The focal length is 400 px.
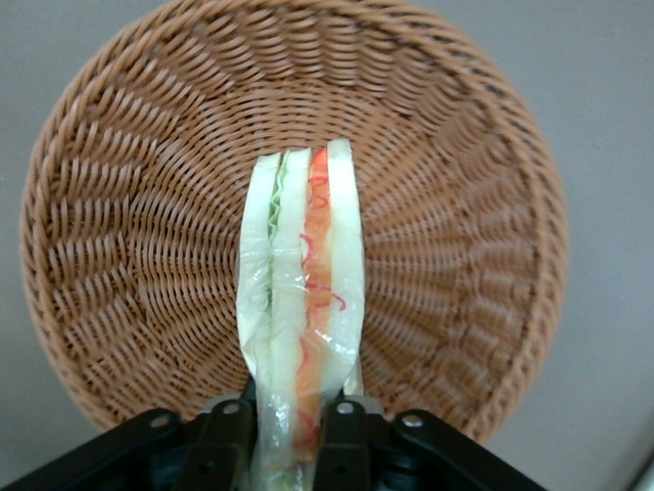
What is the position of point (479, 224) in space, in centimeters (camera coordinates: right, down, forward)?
(9.0, -1.6, 23.7)

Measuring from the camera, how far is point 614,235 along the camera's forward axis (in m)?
0.26

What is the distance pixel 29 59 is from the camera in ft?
0.81

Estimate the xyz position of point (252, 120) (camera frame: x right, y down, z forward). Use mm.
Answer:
(-46, -78, 237)

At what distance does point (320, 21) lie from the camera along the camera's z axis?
7.71 inches

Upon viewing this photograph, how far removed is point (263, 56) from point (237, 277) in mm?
134

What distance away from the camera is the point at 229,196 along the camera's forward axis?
0.813 feet

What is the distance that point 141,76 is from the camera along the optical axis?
0.667 feet

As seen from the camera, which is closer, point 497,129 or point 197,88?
point 497,129

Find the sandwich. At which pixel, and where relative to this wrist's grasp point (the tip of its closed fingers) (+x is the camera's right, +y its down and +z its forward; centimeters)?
[302,307], offset (0.3, -3.3, -2.4)

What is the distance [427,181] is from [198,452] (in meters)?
0.20

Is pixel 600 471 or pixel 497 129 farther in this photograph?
pixel 600 471

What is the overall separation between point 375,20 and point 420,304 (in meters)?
0.16

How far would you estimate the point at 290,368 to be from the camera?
0.431 ft

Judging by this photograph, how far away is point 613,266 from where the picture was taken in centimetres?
26.4

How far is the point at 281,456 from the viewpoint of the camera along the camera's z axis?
0.405 feet

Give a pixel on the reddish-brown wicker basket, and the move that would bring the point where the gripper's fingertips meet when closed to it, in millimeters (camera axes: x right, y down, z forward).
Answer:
(133, 256), offset (-115, -49, 92)

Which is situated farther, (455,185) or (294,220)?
(455,185)

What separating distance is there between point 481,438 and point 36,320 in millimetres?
258
